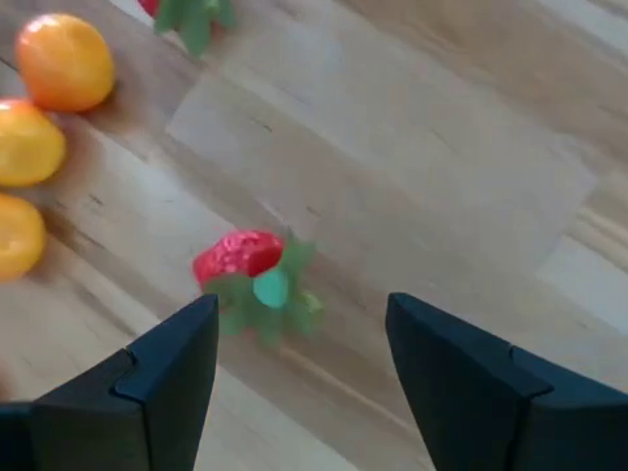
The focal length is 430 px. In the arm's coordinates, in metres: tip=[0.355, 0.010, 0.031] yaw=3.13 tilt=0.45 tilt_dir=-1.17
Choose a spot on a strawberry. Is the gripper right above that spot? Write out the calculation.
Strawberry: pixel (240, 257)
Going straight down, the gripper lands at: (323, 295)
Error right in the image ≈ -0.025 m
Error up in the image ≈ 0.014 m
Image right, in the arm's axes = (cos(yaw), sin(yaw)) = (cos(3.13), sin(3.13)) = (-1.000, 0.012)
Image up, in the arm's axes = (-sin(yaw), cos(yaw)) = (-0.012, -1.000)
Move = error right × image right + error up × image up = -0.025 × (-1.000, 0.012) + 0.014 × (-0.012, -1.000) = (0.025, -0.014) m
Goal = tip + move = (0.355, 0.010) + (0.025, -0.014) = (0.380, -0.004) m
Distance to move = √(0.025² + (-0.014)²) = 0.029 m
Lined up (within 0.02 m)? 0.029 ≥ 0.02, so no
